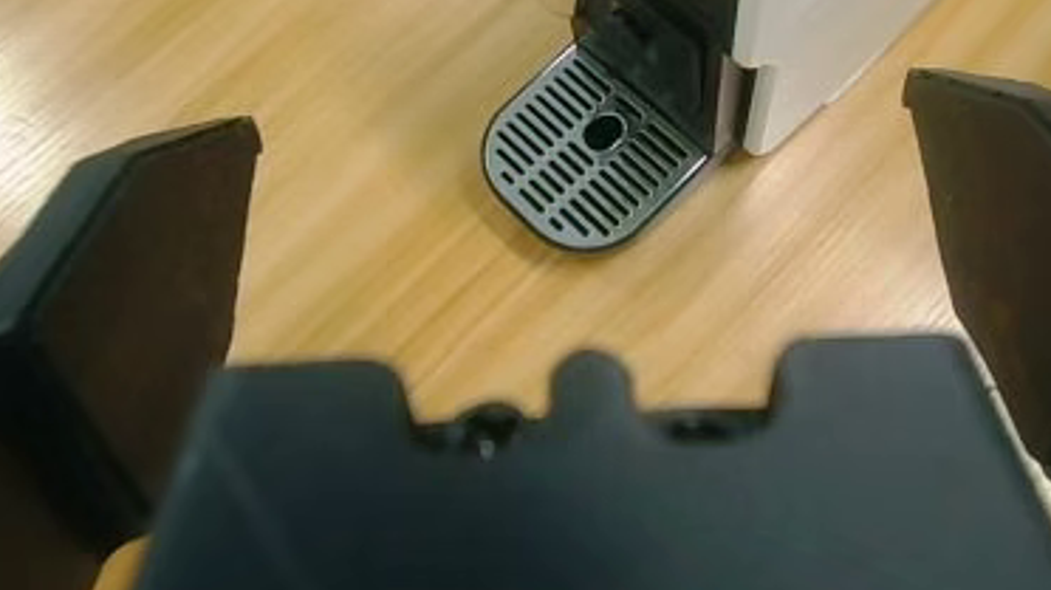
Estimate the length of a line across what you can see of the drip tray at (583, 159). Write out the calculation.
True span: about 8.2 cm
Opposite edges: (518, 96), (650, 220)
Apparent span = sqrt((650 - 518)^2 + (220 - 96)^2) = 181 px
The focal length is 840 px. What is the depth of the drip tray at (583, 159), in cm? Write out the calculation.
Distance = focal length * true span / apparent span = 840 * 8.2 / 181 = 38.1 cm
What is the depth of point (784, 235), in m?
0.365
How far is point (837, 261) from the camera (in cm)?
35.9
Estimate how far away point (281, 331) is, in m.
0.372
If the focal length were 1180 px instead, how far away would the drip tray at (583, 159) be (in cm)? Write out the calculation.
Distance = focal length * true span / apparent span = 1180 * 8.2 / 181 = 53.5 cm
